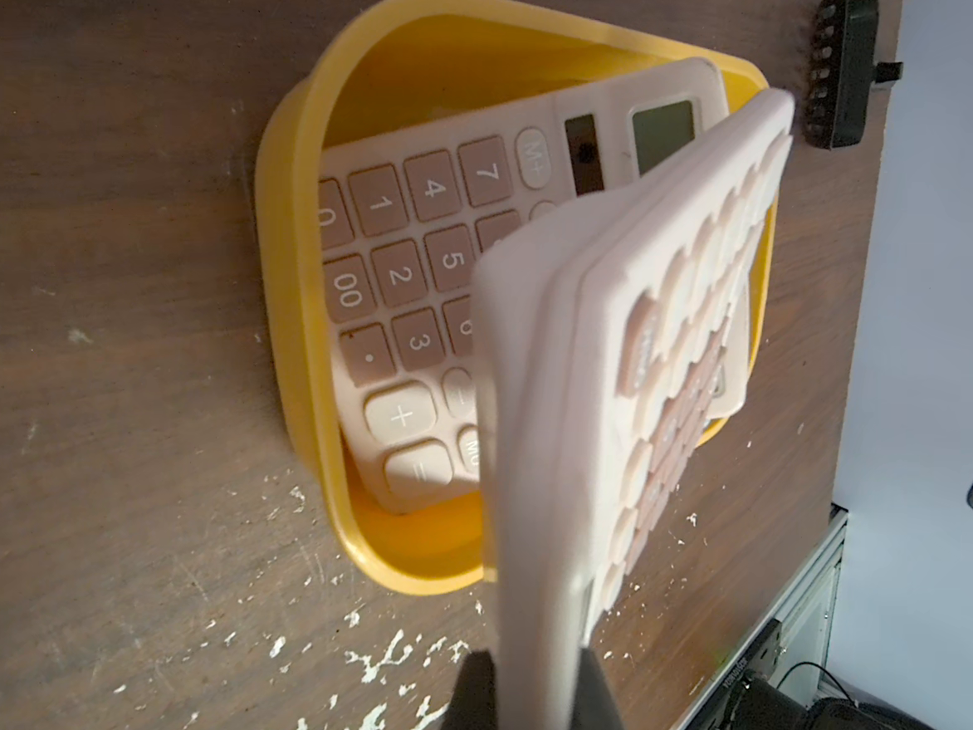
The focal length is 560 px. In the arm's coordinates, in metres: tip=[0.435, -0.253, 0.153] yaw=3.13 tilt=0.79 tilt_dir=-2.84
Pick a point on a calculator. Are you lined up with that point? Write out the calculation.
Calculator: at (428, 190)
Where the gripper would land if lowered vertically: (321, 517)
Offset right in the picture ≈ 0.047 m
Offset up in the picture ≈ 0.079 m
Picture right, in the arm's axes = (cos(yaw), sin(yaw)) = (cos(3.13), sin(3.13)) = (-1.000, 0.012)
Picture up, in the arm's axes = (-sin(yaw), cos(yaw)) = (-0.012, -1.000)
Move = offset right * picture right + offset up * picture up = 0.047 * (-1.000, 0.012) + 0.079 * (-0.012, -1.000) = (-0.048, -0.078) m
Goal = tip + move = (0.435, -0.253) + (-0.048, -0.078) = (0.387, -0.331) m
Length of the move = sqrt((-0.048)^2 + (-0.078)^2) = 0.092 m
Lined up (within 0.02 m)? 0.092 >= 0.02, so no
